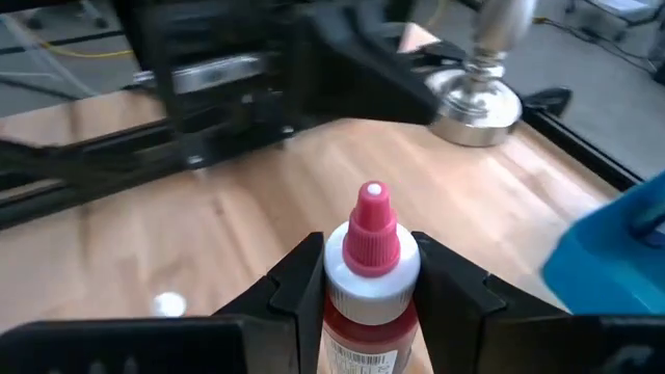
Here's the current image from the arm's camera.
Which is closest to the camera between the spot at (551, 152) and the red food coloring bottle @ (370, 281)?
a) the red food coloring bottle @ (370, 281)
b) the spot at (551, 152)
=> a
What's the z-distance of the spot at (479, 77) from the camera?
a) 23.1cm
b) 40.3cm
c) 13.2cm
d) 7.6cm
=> b
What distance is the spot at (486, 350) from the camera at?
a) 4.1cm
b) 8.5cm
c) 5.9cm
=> c
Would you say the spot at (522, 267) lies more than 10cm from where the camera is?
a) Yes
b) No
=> a
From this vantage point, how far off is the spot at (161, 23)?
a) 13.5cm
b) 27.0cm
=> a
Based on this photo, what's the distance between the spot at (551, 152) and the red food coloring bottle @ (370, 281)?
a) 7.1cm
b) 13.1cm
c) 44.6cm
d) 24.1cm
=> c
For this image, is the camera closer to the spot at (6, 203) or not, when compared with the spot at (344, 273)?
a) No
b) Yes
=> a
